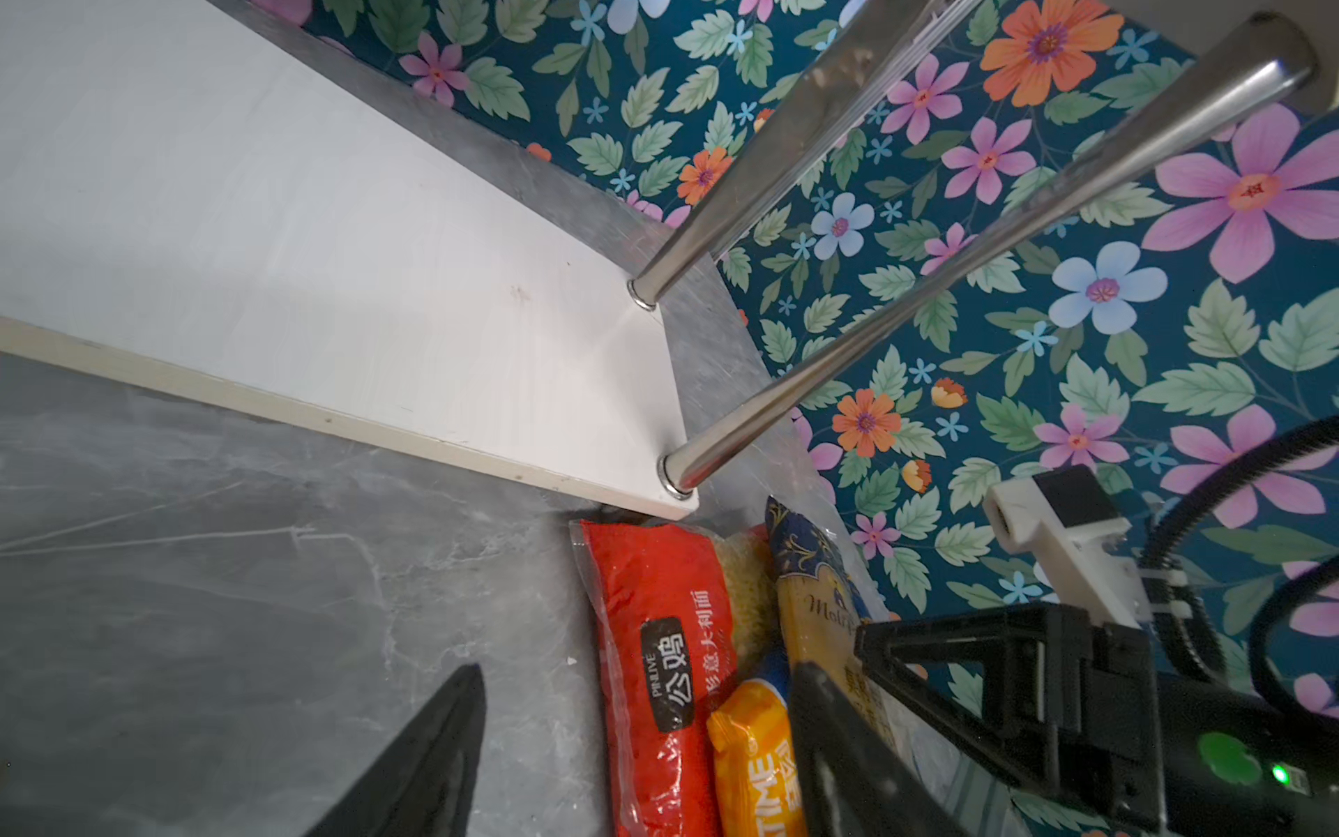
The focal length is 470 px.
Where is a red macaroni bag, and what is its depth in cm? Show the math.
Position in the image: (653, 577)
Opposite edges: (601, 683), (735, 671)
Size in pixels = √((735 - 601)² + (683 - 671)²) = 135 px
True size ≈ 7.9 cm
Distance = focal length · true size / size in pixels = 470 · 7.9 / 135 = 27.5 cm
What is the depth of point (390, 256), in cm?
23.0
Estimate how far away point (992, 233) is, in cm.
18.2
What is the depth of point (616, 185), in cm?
64.2
